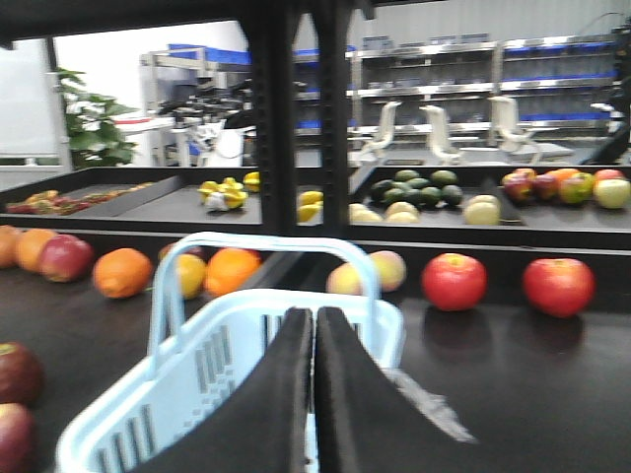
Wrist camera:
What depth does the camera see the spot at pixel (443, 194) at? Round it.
Close to 142 cm.
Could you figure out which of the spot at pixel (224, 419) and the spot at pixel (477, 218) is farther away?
Looks like the spot at pixel (477, 218).
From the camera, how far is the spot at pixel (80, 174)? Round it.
Its depth is about 197 cm.
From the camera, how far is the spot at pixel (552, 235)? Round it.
It's roughly 94 cm from the lens.
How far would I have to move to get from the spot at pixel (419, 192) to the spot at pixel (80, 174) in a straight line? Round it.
Just about 137 cm.
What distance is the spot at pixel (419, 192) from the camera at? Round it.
That's 140 cm.
